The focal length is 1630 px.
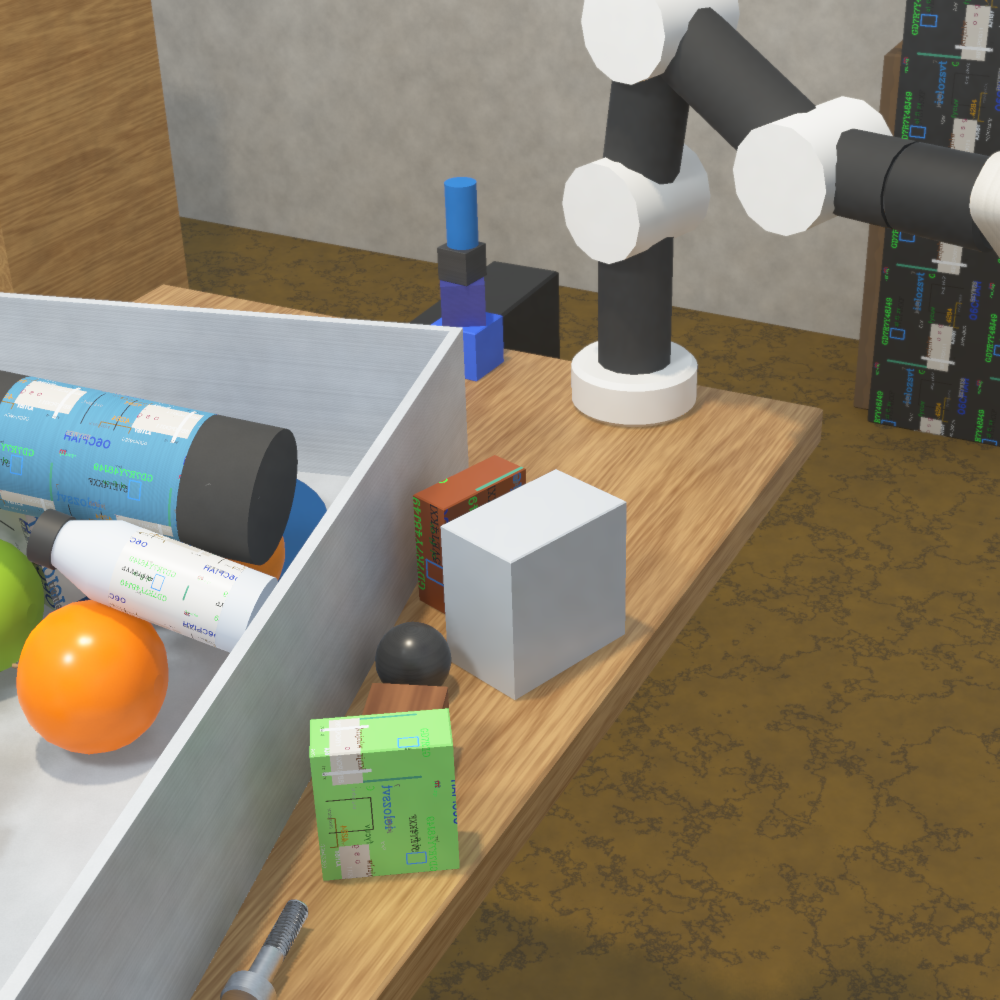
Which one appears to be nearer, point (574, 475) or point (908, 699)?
point (574, 475)

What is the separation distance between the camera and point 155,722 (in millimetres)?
901

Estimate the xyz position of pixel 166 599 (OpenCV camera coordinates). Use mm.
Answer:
(-171, 51, 834)

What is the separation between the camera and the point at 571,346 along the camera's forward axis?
3.49 m

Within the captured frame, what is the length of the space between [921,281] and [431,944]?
241.3cm

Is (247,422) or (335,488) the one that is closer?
(247,422)

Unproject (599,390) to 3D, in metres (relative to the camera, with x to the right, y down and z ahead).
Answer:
(0.073, -0.080, 1.193)

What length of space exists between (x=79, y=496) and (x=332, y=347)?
270 millimetres

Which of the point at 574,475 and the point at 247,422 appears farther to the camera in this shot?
the point at 574,475

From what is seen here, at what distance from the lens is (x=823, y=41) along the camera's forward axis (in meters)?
3.23

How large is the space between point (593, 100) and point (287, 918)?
2999 mm

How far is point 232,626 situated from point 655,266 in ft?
1.55

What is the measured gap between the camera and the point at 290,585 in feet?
2.63

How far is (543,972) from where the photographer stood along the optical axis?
6.347 feet

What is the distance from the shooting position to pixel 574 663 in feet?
3.09

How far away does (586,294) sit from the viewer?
3742 mm

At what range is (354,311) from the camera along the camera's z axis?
12.121 ft
